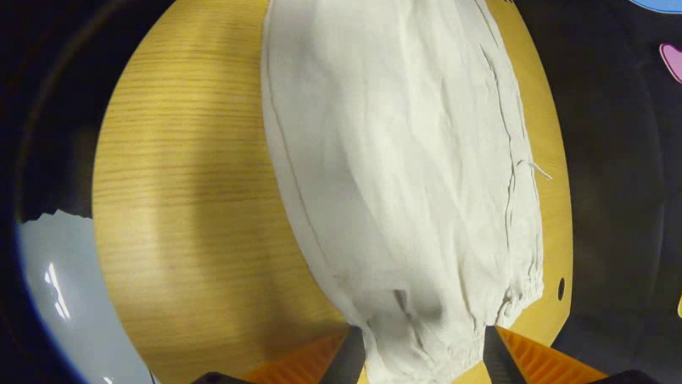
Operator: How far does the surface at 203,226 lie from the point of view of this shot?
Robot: 114 mm
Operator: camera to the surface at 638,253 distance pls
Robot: 329 mm
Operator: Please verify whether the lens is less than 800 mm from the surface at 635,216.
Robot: Yep
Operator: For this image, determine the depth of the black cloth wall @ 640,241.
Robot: 328 mm
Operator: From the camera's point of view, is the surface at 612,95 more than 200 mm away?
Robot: Yep
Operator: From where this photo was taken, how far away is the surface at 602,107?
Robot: 430 mm
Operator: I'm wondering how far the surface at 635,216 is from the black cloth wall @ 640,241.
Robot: 73 mm
